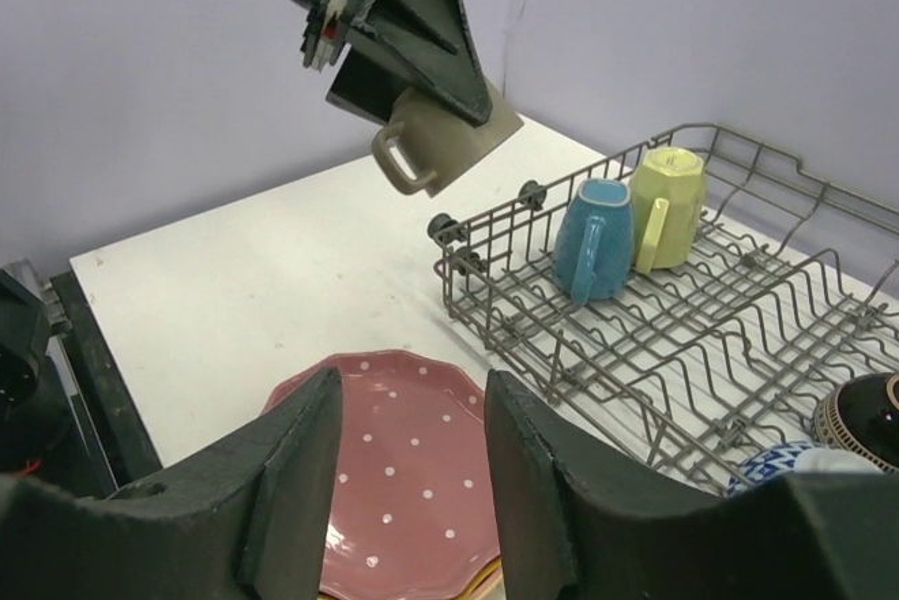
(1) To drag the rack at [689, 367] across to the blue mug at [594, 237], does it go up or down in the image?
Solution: Up.
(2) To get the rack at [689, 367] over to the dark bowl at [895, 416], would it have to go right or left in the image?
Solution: Right.
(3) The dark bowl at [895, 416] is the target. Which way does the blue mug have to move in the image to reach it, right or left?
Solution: Right.
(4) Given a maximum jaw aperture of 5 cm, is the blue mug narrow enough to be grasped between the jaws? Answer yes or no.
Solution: No.
